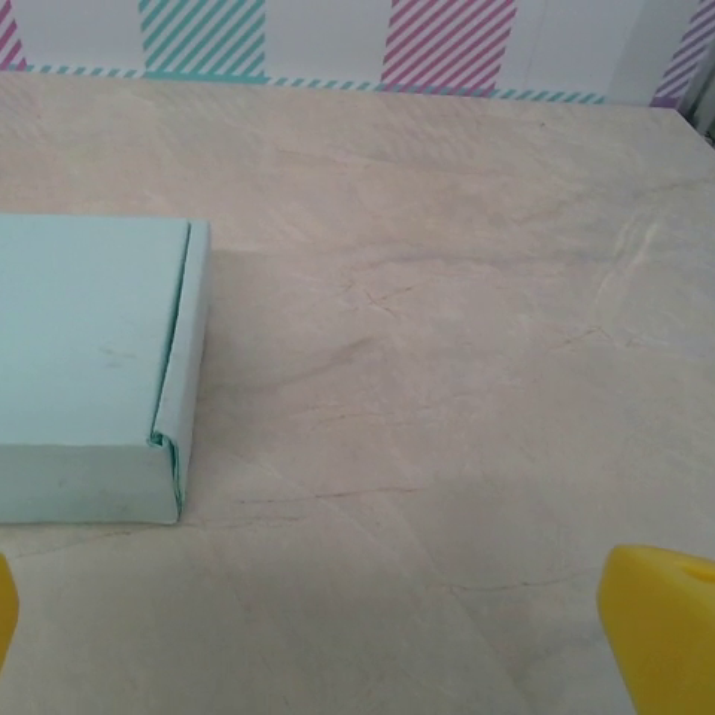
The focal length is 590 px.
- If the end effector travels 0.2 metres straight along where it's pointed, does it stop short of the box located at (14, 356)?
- no
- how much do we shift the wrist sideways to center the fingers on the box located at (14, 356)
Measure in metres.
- 0.083 metres to the left
